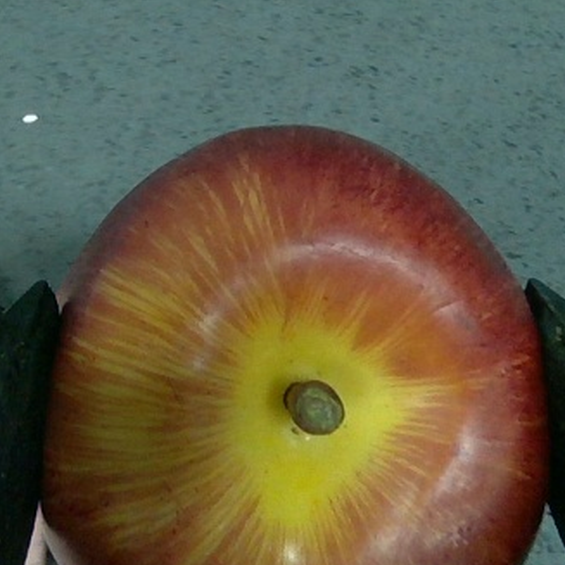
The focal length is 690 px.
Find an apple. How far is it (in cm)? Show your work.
Pixel: (296, 363)
Endpoints: (59, 358), (536, 358)
Size in pixels = 536 − 59 = 477 px
Actual size ≈ 6.0 cm
Distance from the camera = focal length × actual size ÷ size in pixels = 690 × 6.0 ÷ 477 = 8.7 cm
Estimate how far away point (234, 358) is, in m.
0.08
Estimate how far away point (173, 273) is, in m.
0.09
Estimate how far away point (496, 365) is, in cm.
8.3
